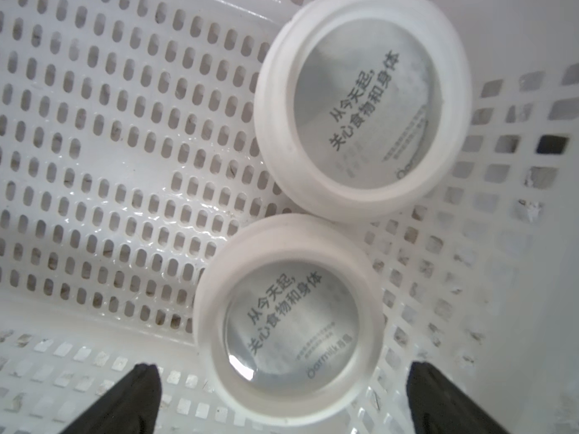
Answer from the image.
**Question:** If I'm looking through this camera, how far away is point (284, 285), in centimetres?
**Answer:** Roughly 9.3 centimetres.

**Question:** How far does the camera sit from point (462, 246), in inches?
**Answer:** 4.3 inches, roughly.

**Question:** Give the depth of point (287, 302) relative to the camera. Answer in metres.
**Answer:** Depth: 0.094 metres.

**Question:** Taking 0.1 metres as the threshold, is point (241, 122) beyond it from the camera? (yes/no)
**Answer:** Yes

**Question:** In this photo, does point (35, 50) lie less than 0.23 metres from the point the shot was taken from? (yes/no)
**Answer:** Yes

